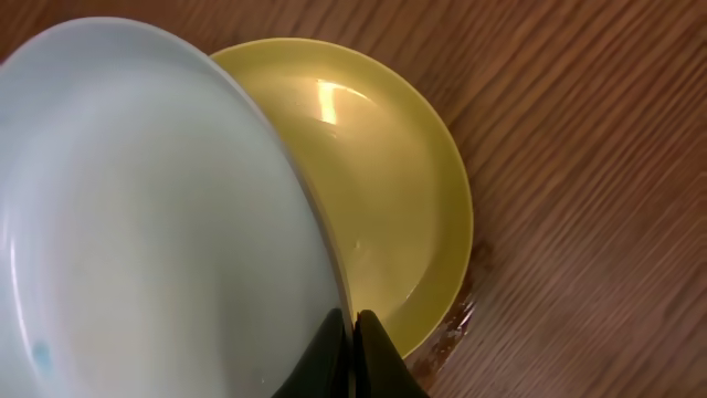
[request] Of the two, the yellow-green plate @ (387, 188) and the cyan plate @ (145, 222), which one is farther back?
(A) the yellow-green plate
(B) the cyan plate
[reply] (A)
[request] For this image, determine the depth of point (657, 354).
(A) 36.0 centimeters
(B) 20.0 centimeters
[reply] (B)
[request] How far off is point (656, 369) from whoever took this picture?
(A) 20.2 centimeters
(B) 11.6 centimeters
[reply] (A)
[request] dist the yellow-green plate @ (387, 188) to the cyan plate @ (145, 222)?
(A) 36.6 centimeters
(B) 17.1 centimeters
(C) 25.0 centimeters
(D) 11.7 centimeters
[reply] (D)
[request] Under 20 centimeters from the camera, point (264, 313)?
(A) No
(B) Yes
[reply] (B)
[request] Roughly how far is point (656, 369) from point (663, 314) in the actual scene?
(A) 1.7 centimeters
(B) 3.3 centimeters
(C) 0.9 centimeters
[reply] (B)
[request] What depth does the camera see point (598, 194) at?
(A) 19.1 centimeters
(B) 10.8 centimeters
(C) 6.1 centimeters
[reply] (A)
